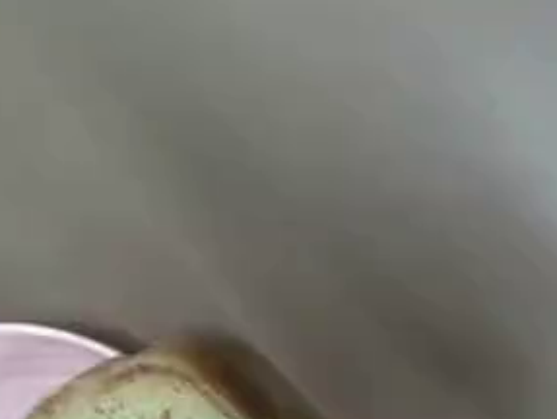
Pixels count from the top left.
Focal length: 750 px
(1) Report the depth value at pixel 398,154. In inches, please. Use a full sentence.
Solution: From where the picture was taken, pixel 398,154 is about 10.3 inches away.
(2) How far does the camera sit from pixel 136,408? In inches, please. Use a full sentence.
Solution: Pixel 136,408 lies at roughly 9.2 inches from the camera.
(3) Can you tell how far pixel 457,55 is from the camera? In inches, please. Use a full sentence.
Solution: Measured from the camera, pixel 457,55 is 10.1 inches away.
(4) What is the depth value of pixel 433,258? In inches, please. Use a full sentence.
Solution: Pixel 433,258 sits 10.1 inches from the camera.
(5) distance camera pixel 410,130
In inches, please. Use a full sentence.
Solution: Pixel 410,130 has a depth from the camera of 10.2 inches.
(6) Please determine how far apart pixel 158,286 and pixel 410,130 are. In inches, please. Use a full sentence.
Solution: The distance separating pixel 158,286 and pixel 410,130 is roughly 4.3 inches.
